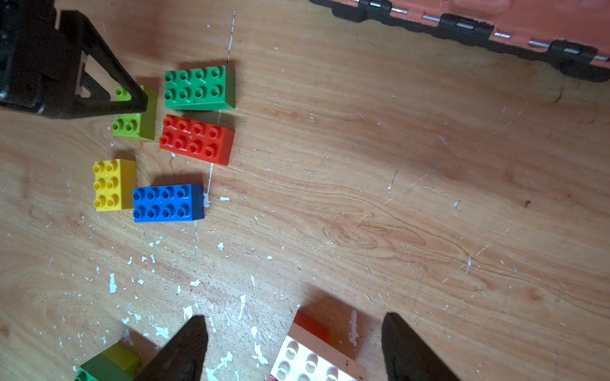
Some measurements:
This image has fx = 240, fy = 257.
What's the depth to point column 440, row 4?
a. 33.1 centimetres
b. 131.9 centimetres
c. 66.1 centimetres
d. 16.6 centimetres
d. 16.6 centimetres
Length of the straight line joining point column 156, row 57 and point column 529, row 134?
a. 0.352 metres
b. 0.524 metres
a. 0.352 metres
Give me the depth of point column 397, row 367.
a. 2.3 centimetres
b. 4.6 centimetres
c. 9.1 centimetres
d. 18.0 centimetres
c. 9.1 centimetres
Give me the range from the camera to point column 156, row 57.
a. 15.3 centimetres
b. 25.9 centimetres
b. 25.9 centimetres
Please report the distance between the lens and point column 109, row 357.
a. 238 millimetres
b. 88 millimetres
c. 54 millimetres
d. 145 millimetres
a. 238 millimetres
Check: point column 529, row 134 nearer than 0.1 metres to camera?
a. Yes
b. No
b. No
